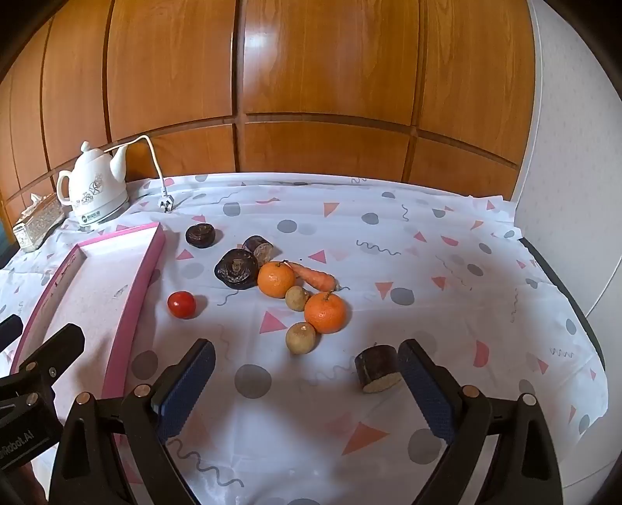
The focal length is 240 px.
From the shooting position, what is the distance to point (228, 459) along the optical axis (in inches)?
4.79

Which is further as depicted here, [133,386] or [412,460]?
[133,386]

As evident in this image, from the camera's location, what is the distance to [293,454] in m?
0.130

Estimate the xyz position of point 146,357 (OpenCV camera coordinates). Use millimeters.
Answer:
(-148, 81, 176)

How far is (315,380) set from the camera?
0.598 ft

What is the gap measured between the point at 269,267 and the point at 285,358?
96 mm

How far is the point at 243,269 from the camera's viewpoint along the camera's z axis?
256 mm

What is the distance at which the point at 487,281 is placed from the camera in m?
0.289

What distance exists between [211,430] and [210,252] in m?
0.235

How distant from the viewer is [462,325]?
0.746 feet

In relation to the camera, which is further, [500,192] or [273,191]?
[500,192]

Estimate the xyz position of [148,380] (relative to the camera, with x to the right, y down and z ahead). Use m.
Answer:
(-0.136, 0.096, 0.159)

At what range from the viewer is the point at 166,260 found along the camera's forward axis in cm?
28.6

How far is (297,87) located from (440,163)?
14.61 inches

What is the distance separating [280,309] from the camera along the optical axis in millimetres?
243

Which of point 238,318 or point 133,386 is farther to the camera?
point 238,318

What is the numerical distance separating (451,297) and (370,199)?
266 mm
